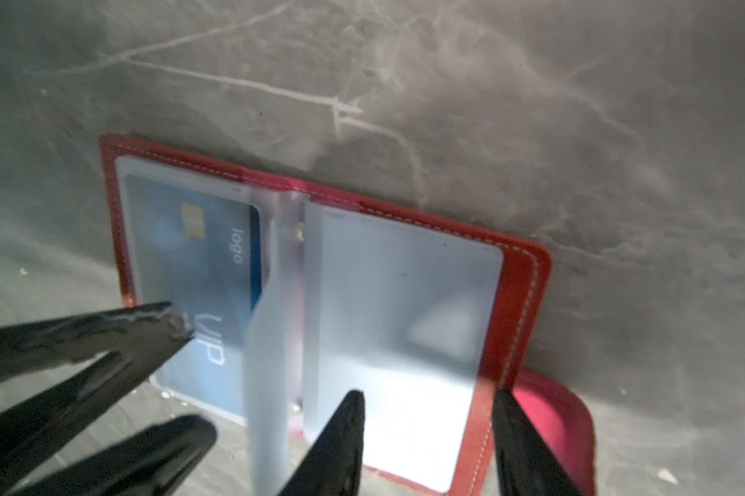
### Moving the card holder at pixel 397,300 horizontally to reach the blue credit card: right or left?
Left.

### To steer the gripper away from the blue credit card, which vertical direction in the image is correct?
Down.

